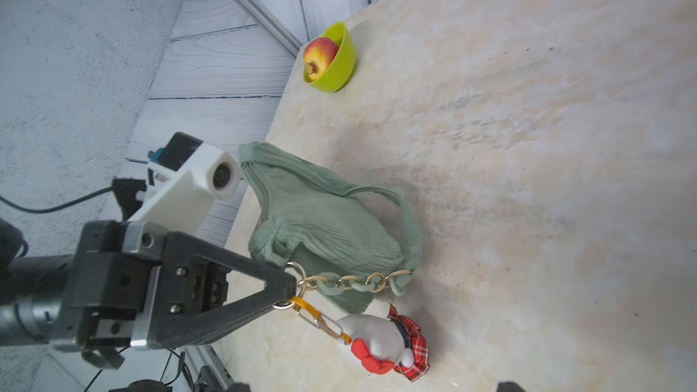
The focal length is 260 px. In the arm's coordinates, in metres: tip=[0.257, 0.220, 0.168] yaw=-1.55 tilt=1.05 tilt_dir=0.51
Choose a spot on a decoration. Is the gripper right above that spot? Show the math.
Decoration: pixel (385, 344)
Going straight down, the gripper lands at: (498, 372)
Gap right in the picture ≈ -0.058 m
Gap up in the picture ≈ 0.017 m
Picture right, in the arm's axes = (cos(yaw), sin(yaw)) = (cos(-1.55), sin(-1.55)) = (0.021, -1.000)
Picture up, in the arm's axes = (-sin(yaw), cos(yaw)) = (1.000, 0.021)
Move = gap right * picture right + gap up * picture up = -0.058 * (0.021, -1.000) + 0.017 * (1.000, 0.021) = (0.016, 0.058) m
New position = tip + move = (0.257, 0.220) + (0.016, 0.058) = (0.273, 0.278) m
Length of the move = sqrt(0.016^2 + 0.058^2) = 0.060 m
Lined up (within 0.02 m)? 0.060 >= 0.02, so no
